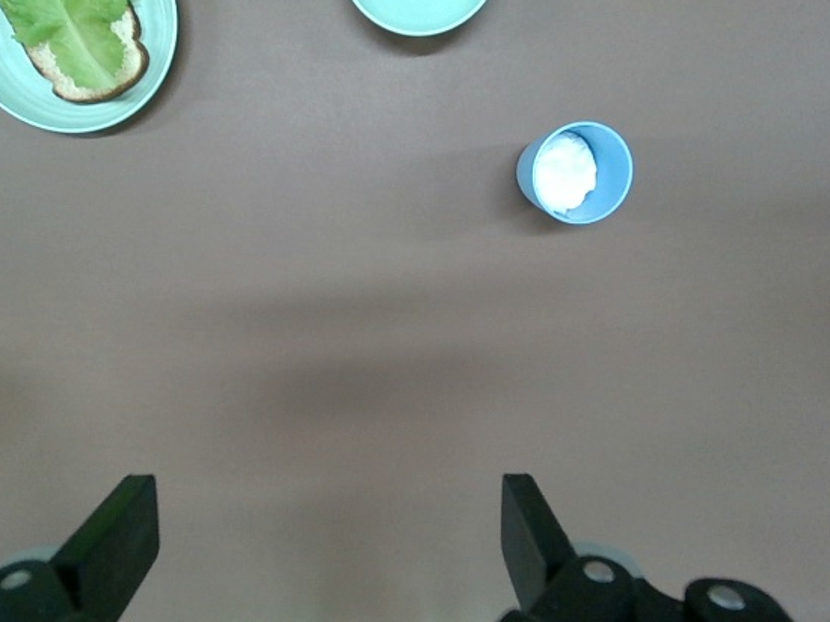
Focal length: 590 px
What is the lateral distance, with direction, from the gripper tips to the greyer blue cup seen at (x=610, y=150)? Measure in cm. Roughly is fine. Format: JSON Count right as positive.
Answer:
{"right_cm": 22}
How deep is the greyer blue cup seen at (x=610, y=150) relative to the fingertips, in the gripper's pointing direction? Measure in cm. Roughly is fine. Format: JSON
Answer:
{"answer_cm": 35}
need the TCP aimed at the greyer blue cup seen at (x=610, y=150), camera frame up or down? Format: JSON
Answer:
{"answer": "up"}
